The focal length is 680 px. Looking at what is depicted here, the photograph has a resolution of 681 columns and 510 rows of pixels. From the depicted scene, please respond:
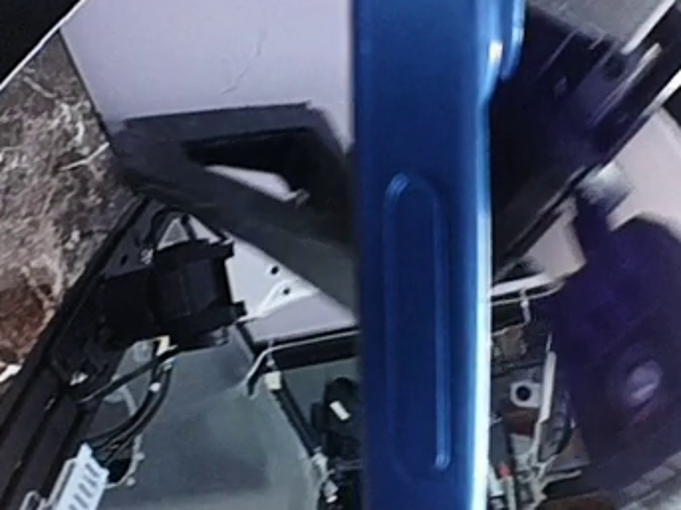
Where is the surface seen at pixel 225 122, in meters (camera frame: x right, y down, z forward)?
(-0.029, -0.033, 0.167)

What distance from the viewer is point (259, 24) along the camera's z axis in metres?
0.660

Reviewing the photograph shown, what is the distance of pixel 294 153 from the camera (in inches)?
7.20

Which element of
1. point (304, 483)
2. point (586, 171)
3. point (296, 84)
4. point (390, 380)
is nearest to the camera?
point (390, 380)

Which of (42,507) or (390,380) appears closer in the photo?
(390,380)

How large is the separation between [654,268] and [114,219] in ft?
1.979

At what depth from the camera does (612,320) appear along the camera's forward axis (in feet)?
0.418

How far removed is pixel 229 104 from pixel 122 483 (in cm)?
39.8

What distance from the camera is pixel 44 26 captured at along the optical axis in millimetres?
378

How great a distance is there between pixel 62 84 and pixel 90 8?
11.5 cm

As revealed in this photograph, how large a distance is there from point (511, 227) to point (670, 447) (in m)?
0.069

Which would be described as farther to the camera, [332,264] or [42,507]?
[42,507]

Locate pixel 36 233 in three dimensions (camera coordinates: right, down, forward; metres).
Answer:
(-0.255, -0.017, 0.535)

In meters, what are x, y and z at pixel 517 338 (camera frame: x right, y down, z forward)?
(0.218, 0.104, 0.822)

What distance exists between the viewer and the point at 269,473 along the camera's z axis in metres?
0.847

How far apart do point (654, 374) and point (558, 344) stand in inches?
1.08

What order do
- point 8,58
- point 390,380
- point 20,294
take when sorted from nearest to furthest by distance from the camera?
point 390,380 → point 8,58 → point 20,294

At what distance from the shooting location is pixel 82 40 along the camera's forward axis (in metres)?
0.683

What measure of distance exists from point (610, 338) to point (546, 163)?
4.2 cm

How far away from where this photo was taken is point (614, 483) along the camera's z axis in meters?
0.112

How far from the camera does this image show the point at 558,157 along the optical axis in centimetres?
14.5

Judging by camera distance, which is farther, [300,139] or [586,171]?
[300,139]

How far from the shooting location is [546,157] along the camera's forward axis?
14.5cm
